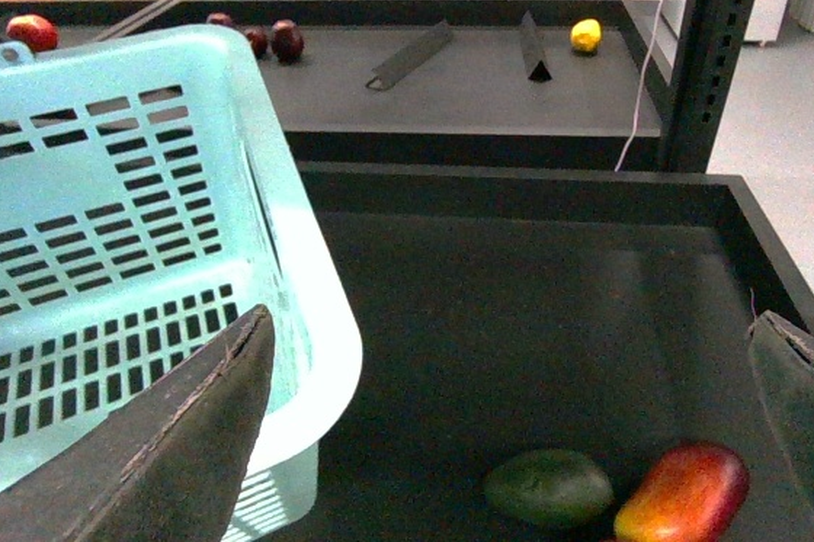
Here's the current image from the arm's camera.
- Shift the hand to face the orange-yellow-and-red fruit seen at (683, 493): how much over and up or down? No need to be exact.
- 156 mm right; 336 mm down
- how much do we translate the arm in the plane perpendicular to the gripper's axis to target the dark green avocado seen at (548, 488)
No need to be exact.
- 57 mm right; 347 mm down
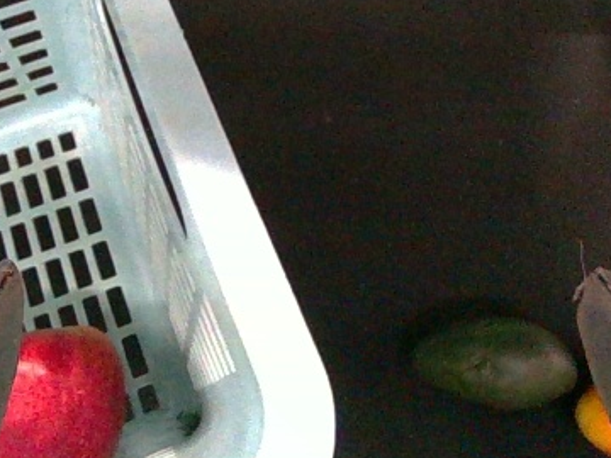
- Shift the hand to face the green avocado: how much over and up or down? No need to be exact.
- 152 mm right; 265 mm down
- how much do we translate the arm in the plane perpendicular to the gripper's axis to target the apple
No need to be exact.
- 84 mm left; 166 mm down
